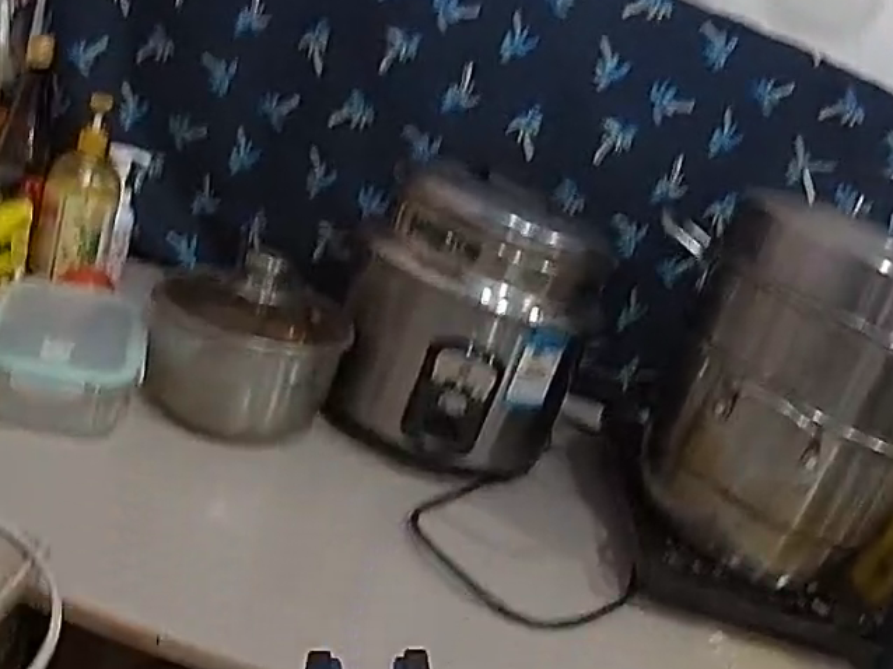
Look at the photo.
<question>Hey, the place where the rice cooker @ (x=463, y=342) is: how would the steel steamer pot @ (x=813, y=412) have to move to get there, in the camera's left/right, up/down and forward/back? (in cm) Round it. Positive means right and up and forward. Format: JSON</question>
<answer>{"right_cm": -28, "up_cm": 6, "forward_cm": 11}</answer>
<question>Does the small lidded pot @ (x=240, y=356) span less than 31 centimeters in width? Format: JSON</question>
<answer>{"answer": true}</answer>
<question>Compared with the small lidded pot @ (x=240, y=356), is the steel steamer pot @ (x=813, y=412) on the right or the left in the picture? Format: JSON</question>
<answer>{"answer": "right"}</answer>
